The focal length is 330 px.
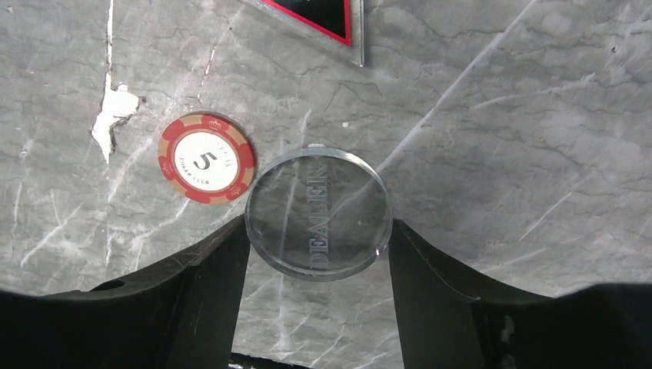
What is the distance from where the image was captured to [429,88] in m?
0.128

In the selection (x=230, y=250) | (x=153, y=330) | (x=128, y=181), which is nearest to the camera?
(x=153, y=330)

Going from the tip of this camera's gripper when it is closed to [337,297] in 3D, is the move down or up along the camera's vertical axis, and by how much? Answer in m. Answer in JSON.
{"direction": "down", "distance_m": 0.041}

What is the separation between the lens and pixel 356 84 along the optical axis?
0.419 ft

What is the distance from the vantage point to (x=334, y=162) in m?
0.141

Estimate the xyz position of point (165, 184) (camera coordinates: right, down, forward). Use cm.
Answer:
(-7.3, 0.1, 14.6)

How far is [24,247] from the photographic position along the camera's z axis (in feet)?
0.527

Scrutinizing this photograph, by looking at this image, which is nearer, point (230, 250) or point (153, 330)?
point (153, 330)

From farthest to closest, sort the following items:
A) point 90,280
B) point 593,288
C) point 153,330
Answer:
point 90,280 → point 153,330 → point 593,288

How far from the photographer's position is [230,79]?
4.99 inches

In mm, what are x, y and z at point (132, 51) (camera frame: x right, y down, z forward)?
(-74, -49, 122)

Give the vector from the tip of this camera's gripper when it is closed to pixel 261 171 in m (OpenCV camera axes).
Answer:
(-0.025, -0.023, -0.006)

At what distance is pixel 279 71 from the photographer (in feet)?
0.411

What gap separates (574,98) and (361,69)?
0.278 feet

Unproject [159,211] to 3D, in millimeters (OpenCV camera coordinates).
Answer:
(-79, 13, 152)

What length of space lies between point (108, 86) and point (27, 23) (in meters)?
0.031

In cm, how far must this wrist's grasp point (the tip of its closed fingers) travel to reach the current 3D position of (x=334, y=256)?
2.0

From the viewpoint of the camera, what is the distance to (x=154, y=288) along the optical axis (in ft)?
0.235

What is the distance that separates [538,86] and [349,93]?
0.240 ft

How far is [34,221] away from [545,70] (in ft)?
0.755

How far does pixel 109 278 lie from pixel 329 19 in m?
0.163

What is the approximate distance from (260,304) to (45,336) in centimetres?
13.7

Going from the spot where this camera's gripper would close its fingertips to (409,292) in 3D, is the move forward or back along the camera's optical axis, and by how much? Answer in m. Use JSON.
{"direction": "back", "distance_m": 0.043}

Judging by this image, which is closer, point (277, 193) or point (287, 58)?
point (287, 58)

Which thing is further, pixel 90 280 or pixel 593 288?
pixel 90 280

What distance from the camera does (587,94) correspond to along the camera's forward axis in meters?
0.129

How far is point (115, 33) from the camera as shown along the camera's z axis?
120mm
